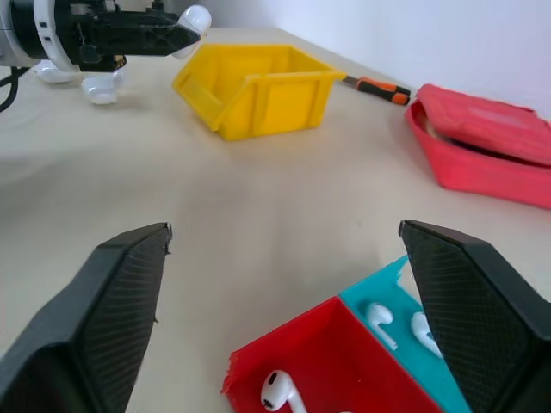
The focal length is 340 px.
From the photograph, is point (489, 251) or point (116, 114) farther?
point (116, 114)

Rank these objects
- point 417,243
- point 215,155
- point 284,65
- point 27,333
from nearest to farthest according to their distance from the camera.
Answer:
point 27,333 < point 417,243 < point 215,155 < point 284,65

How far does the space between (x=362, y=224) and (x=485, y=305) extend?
0.248 meters

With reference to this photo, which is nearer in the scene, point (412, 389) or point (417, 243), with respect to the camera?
point (417, 243)

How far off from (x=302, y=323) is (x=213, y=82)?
36.0cm

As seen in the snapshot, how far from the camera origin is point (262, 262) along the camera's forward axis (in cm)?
25.4

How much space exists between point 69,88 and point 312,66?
31.7 cm

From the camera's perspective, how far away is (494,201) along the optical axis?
371mm

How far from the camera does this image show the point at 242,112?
365 millimetres

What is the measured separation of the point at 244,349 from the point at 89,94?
1.253 ft

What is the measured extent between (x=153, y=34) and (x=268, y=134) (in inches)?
7.06

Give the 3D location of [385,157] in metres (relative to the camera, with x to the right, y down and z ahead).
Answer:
(0.140, -0.065, 0.413)

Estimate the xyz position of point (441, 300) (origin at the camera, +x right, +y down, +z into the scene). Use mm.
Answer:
(40, 21, 80)

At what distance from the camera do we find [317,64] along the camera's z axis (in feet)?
1.431

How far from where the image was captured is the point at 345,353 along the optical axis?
19.9 cm

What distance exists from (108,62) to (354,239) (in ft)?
0.830

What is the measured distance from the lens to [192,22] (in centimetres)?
27.0

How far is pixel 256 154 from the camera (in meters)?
0.376

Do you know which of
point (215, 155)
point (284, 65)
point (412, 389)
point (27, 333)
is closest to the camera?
point (27, 333)

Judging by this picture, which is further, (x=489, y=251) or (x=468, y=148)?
(x=468, y=148)

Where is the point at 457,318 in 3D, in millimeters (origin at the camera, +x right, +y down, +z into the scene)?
(41, 23, 73)

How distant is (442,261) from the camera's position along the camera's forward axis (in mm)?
80

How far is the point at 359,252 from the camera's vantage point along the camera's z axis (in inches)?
11.09
